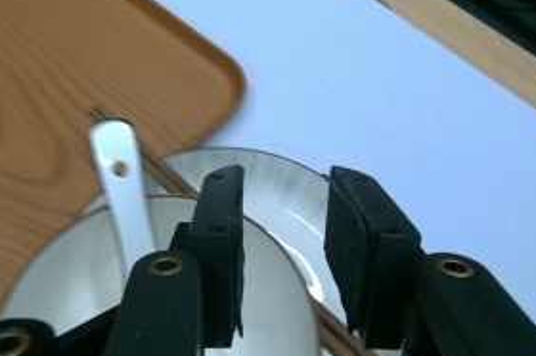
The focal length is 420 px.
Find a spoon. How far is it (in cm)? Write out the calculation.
Position in the image: (117, 186)
Edges: (107, 205), (147, 196)
Size in pixels = √((147 − 107)² + (205 − 196)²) = 41 px
Actual size ≈ 1.5 cm
Depth = focal length × actual size ÷ size in pixels = 420 × 1.5 ÷ 41 = 15.4 cm
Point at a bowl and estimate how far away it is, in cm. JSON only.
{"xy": [64, 291], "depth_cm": 16.1}
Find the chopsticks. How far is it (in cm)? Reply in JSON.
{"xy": [161, 173], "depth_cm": 21.9}
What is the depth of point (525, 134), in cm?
32.4
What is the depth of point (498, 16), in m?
1.411
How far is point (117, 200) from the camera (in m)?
0.160
